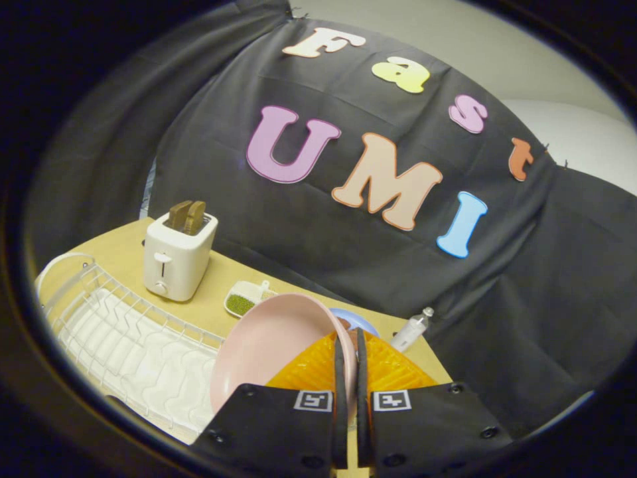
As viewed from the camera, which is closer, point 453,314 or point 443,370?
point 443,370

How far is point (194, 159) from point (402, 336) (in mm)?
1040

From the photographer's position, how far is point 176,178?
2.429 feet

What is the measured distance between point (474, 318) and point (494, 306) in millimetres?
136

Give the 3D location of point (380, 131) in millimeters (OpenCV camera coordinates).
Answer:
(214, -468, 698)

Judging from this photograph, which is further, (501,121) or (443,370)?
(501,121)

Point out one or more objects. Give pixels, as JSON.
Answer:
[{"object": "white dish rack", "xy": [123, 332]}, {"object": "wooden table", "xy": [123, 255]}]

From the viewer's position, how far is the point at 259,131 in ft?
2.307

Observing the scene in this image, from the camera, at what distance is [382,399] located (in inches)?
2.16

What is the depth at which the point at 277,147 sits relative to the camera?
728mm

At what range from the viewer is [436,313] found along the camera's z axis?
0.880 m

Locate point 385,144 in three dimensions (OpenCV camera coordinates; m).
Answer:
(0.234, -0.410, 0.714)

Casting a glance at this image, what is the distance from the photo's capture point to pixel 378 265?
84.7cm

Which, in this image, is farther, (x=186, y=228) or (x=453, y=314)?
(x=453, y=314)

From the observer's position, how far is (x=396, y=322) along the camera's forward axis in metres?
0.769

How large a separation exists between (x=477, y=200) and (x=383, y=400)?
99.9 centimetres

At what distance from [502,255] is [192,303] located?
126.1 cm

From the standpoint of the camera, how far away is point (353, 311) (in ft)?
2.441
